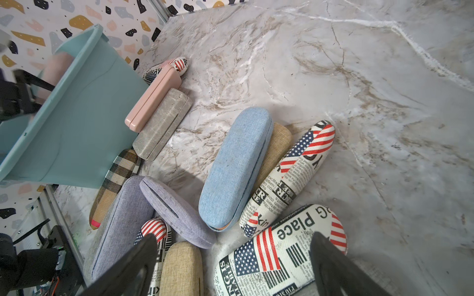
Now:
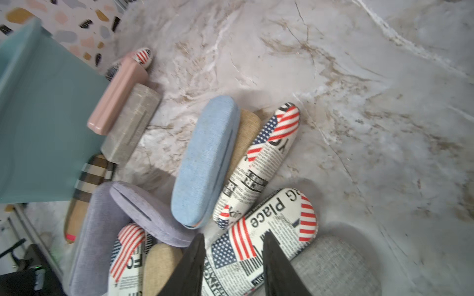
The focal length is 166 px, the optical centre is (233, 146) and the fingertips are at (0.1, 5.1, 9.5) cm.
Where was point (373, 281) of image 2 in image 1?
out of view
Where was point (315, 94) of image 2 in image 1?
[349, 115]
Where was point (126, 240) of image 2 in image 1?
[149, 234]
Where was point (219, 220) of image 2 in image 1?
[247, 226]
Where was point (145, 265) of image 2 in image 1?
[165, 262]
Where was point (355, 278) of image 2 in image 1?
out of view
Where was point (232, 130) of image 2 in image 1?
[265, 141]
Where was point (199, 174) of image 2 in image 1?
[230, 178]
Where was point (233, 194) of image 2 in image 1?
[264, 203]
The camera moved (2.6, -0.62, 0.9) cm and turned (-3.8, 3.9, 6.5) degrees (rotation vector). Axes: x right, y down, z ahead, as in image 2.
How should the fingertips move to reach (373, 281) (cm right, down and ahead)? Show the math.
Same point in image 1: out of view, so can't triangulate
Depth ≈ 14.2 cm
Right of the camera ≈ 12.0 cm
Down from the camera ≈ 10.8 cm
From the fingertips = (right, down, depth) − fingertips = (12.0, 10.8, 14.2) − (0.1, 5.1, 9.5) = (11.9, 5.7, 4.7) cm
Is that point where the fingertips would close? no
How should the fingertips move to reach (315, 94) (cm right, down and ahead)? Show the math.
Same point in image 1: (349, 115)
Lens distortion: small
With the camera's turn undone = (349, 115) rotated by (3.8, -3.9, -6.5) degrees = (330, 93)
Disparity in x = 330 − 315 = 15 px
Pixels from centre = 330 − 233 = 97 px
Depth = (focal length × move right − pixels from centre × move ahead) ÷ disparity = (166 × 2.6 − 97 × 0.9) ÷ 15 = (431.6 − 87.3) ÷ 15 = 344.3 ÷ 15 = 23.0 cm
Right of the camera ≈ 11.4 cm
Down from the camera ≈ -6.8 cm
From the fingertips = (right, down, depth) − fingertips = (11.4, -6.8, 23.0) − (0.1, 5.1, 9.5) = (11.3, -11.9, 13.5) cm
Is that point where the fingertips would close? no
